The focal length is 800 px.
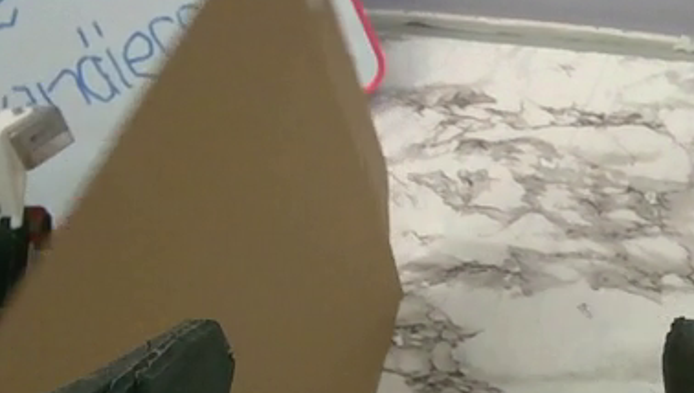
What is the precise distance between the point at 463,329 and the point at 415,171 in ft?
0.525

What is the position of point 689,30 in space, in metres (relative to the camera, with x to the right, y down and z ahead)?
(0.290, -0.142, 0.646)

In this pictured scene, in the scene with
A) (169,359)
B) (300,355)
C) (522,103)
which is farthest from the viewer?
(522,103)

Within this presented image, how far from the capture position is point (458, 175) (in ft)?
2.051

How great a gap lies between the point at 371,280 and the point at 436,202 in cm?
13.5

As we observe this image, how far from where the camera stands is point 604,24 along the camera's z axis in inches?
27.08

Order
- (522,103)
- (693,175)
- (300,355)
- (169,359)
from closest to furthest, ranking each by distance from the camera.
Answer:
(169,359) → (300,355) → (693,175) → (522,103)

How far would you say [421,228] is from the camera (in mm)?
604

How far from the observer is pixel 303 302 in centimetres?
41.6

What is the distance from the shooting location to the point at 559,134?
2.027 ft

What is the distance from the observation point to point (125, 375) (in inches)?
4.51

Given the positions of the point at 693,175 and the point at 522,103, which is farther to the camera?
the point at 522,103

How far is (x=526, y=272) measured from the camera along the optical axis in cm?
54.2

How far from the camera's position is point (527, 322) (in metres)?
0.517

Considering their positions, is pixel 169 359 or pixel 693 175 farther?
pixel 693 175

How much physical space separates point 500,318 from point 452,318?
1.32 inches

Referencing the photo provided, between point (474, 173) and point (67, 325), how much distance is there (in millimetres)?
403

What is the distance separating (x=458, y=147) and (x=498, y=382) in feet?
0.716

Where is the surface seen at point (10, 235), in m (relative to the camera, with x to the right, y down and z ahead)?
(-0.178, 0.022, 0.457)

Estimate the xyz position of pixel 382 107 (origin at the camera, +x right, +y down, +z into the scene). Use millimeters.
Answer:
(34, -78, 710)

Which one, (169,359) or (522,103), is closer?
(169,359)

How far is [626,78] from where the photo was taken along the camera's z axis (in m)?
0.632

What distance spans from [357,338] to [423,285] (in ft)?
0.320
